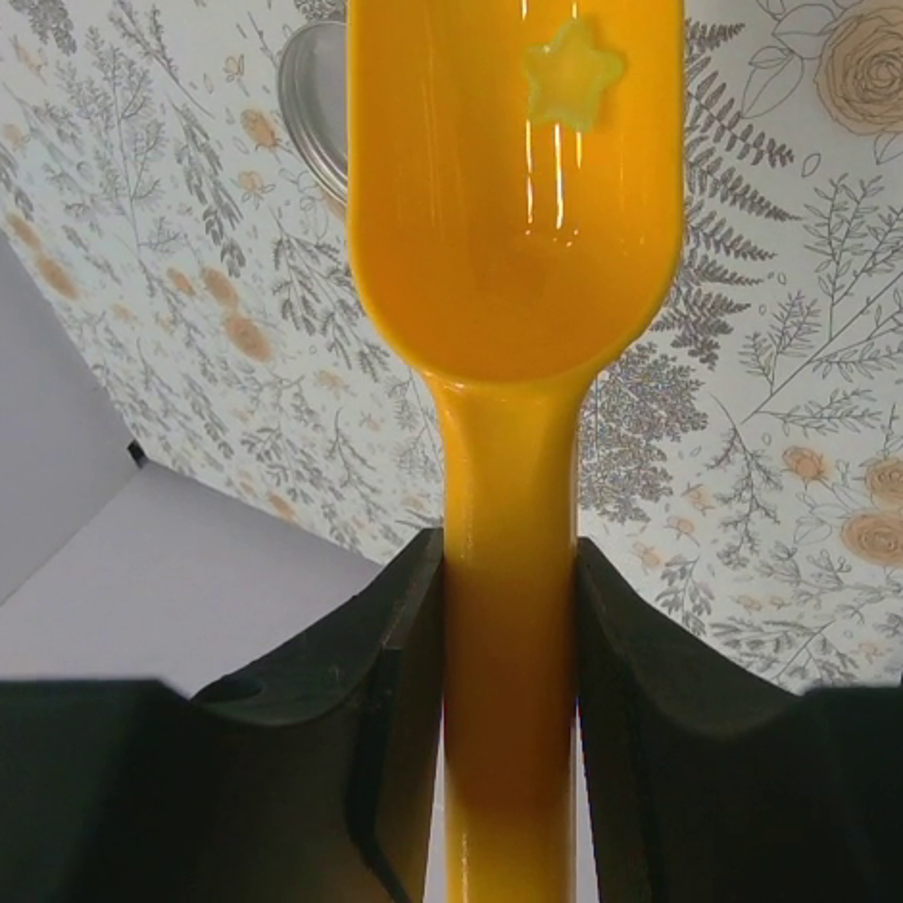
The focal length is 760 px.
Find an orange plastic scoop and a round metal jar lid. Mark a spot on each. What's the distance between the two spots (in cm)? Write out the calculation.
Orange plastic scoop: pixel (517, 106), depth ≈ 11.8 cm
Round metal jar lid: pixel (312, 58), depth ≈ 31.8 cm
Offset across the image ≈ 14.2 cm
Depth offset = 31.8 - 11.8 = 20.0 cm
Straight-line distance = sqrt(offset across the image^2 + depth offset^2) = sqrt(14.2^2 + 20.0^2) = 24.5 cm
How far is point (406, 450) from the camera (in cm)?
51.1
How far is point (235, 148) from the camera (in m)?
0.382
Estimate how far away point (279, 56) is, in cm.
32.7
